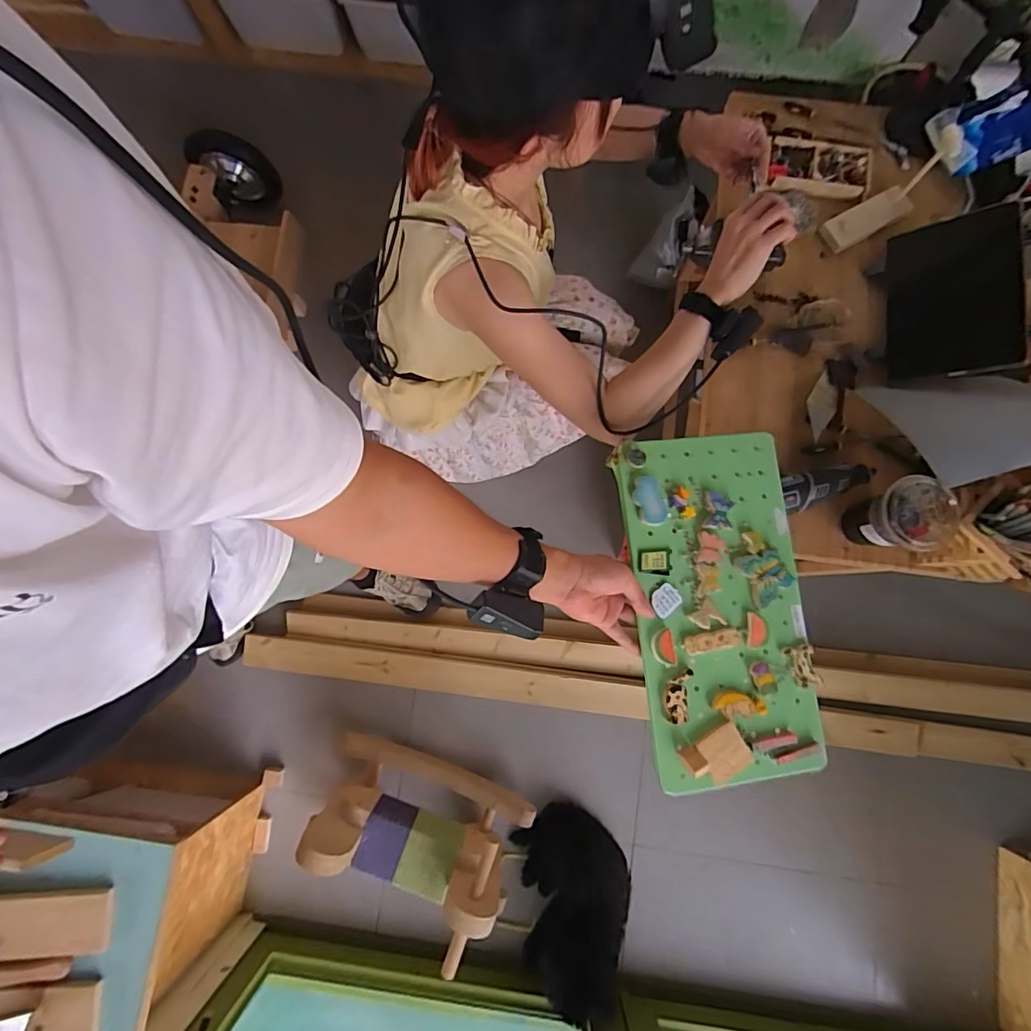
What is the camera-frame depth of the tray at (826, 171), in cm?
86.1
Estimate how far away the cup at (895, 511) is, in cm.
71.4
